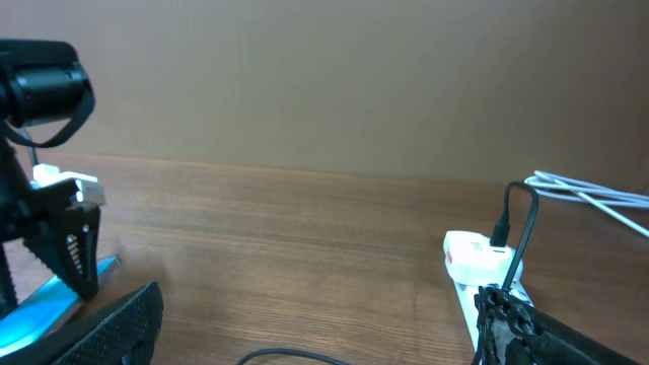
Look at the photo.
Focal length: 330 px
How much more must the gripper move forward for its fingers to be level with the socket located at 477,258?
19.5 cm

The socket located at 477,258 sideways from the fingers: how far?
15.4 cm to the right

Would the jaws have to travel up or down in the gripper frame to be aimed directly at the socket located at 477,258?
down

